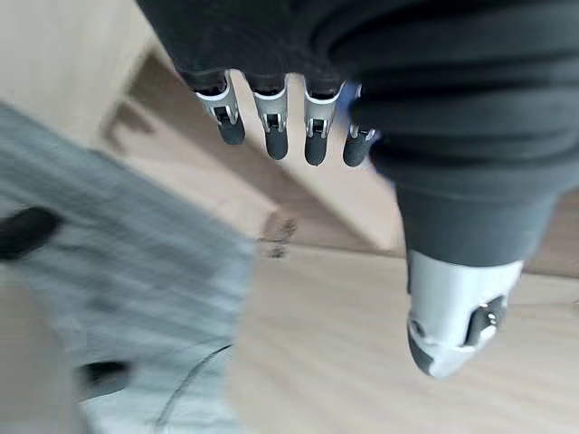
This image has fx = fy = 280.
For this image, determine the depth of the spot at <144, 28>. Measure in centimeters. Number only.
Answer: 25.1
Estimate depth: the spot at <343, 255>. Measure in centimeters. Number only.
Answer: 55.6
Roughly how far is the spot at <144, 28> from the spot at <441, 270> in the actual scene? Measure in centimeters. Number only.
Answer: 31.3
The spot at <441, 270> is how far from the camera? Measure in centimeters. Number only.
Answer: 6.6
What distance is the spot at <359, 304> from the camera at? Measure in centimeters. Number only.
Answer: 49.9
